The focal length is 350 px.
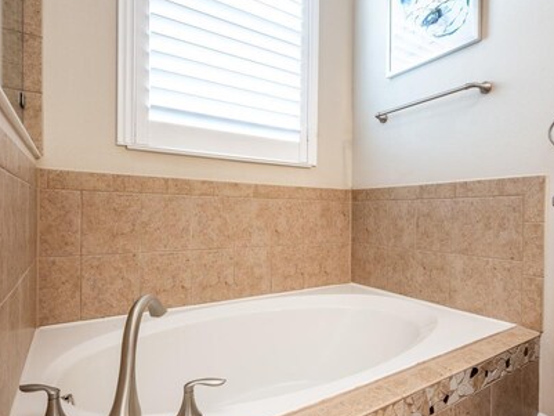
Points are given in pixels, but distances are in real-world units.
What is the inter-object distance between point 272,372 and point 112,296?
708mm

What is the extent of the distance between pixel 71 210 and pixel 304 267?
1.02 metres

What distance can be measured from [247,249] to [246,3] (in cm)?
115

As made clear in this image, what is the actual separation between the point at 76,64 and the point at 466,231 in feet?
5.40

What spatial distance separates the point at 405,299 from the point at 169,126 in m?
1.32

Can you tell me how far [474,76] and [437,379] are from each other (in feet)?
3.92

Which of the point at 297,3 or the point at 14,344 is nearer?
the point at 14,344

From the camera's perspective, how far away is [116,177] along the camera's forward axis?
4.92ft

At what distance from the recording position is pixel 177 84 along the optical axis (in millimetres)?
1583

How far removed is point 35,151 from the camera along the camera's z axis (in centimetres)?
132

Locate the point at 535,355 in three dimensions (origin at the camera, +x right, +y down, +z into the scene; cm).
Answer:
(91, 52, 106)

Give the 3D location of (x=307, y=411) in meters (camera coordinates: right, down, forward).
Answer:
(0.07, 0.41, 0.69)

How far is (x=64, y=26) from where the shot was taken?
1442mm

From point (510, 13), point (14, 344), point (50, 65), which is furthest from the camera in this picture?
point (50, 65)

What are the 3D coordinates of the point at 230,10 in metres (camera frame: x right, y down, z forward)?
(-0.19, -0.89, 1.67)

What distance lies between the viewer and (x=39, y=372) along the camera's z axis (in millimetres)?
1018

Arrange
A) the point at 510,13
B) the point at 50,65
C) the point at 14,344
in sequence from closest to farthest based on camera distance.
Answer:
the point at 14,344 → the point at 510,13 → the point at 50,65

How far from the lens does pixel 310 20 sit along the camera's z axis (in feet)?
6.14

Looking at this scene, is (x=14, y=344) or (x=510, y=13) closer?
(x=14, y=344)

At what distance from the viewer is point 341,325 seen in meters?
1.57

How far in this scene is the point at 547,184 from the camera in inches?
42.1

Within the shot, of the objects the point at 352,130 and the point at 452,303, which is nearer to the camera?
the point at 452,303

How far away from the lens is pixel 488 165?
4.19 feet
